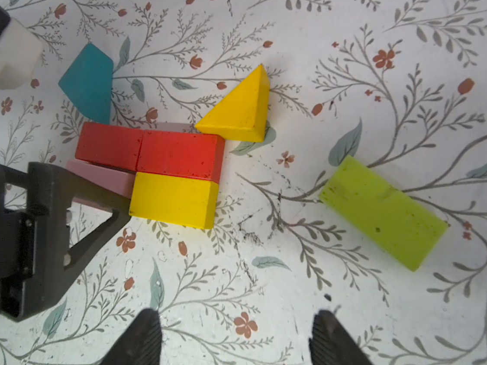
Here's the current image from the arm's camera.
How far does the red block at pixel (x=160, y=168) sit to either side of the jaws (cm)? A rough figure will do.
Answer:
Left 5 cm.
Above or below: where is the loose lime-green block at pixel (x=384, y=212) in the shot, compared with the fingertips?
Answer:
Above.
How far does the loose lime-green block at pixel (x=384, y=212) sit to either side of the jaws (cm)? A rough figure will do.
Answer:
Right 8 cm.
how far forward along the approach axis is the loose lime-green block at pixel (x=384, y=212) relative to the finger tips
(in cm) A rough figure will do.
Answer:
7 cm.
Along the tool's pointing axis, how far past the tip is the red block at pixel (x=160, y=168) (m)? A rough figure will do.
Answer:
0.12 m.
